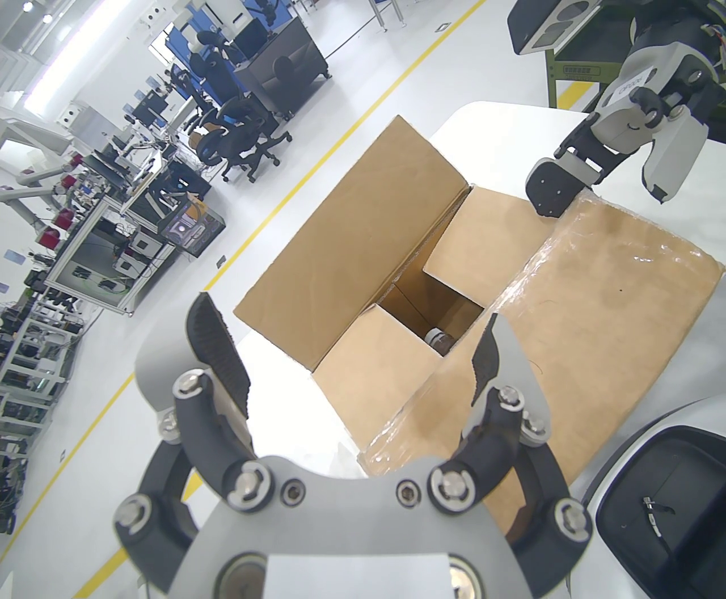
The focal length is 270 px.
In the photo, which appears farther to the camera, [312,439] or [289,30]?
[289,30]

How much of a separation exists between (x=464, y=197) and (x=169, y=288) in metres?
3.253

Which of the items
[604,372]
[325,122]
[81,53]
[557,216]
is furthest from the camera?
[81,53]

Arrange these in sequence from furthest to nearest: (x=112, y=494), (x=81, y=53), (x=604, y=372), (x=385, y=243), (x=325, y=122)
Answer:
(x=81, y=53)
(x=325, y=122)
(x=112, y=494)
(x=385, y=243)
(x=604, y=372)

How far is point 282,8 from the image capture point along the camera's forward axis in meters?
2.853

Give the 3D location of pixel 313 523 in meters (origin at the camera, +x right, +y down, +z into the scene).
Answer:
(-0.008, 0.045, 0.054)

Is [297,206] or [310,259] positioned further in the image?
[297,206]

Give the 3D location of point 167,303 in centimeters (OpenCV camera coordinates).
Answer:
(-188.0, 1.1, 269.4)

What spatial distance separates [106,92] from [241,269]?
4.679 meters

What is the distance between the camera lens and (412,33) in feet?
8.232

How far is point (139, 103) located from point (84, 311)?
3380mm

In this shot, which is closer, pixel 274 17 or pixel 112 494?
pixel 112 494

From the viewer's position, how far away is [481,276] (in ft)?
0.959

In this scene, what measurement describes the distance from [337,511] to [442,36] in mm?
3275

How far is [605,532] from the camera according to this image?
17.42 inches

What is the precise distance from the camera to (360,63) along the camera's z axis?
9.163 ft

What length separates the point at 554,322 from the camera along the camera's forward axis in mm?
202

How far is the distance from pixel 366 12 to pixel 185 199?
363.2 cm

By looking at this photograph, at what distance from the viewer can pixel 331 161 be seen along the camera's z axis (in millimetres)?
2175

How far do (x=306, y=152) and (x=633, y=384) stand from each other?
9.168ft

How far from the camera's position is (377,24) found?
310.1 cm

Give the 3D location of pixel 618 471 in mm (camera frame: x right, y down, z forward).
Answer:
(538, 342, 498)

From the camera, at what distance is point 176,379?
83 millimetres
